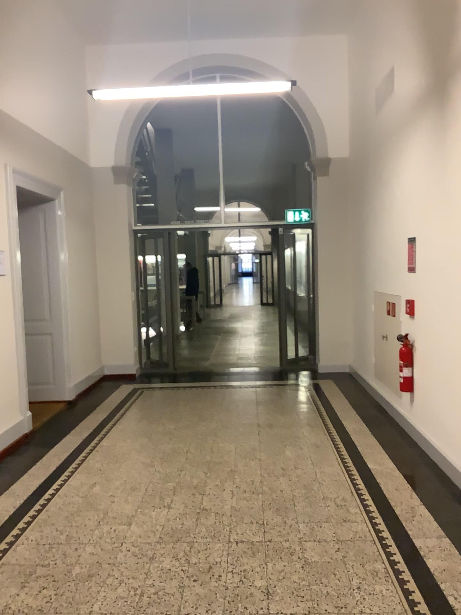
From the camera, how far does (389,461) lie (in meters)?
3.91

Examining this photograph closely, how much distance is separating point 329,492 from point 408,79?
3.27 meters

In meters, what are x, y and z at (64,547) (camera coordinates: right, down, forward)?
(-0.91, 1.36, 2.82)

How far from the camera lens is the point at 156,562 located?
8.78ft

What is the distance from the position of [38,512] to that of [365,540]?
1997 mm

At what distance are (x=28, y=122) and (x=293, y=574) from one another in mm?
4350

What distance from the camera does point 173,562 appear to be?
8.76ft

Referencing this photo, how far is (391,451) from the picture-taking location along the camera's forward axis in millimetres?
4102

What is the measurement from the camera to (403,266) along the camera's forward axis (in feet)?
14.9

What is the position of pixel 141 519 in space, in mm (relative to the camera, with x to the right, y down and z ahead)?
(-534, 1326, 3119)

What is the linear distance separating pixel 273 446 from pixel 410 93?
311 centimetres

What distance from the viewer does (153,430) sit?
4.80 metres

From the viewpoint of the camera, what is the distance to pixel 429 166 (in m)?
3.97

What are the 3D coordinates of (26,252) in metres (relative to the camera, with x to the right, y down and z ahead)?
(-1.97, -0.47, 4.97)

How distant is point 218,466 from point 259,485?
46cm

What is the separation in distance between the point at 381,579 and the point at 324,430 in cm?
222

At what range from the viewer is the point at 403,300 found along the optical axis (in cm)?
458

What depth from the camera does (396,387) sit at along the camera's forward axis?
4785mm
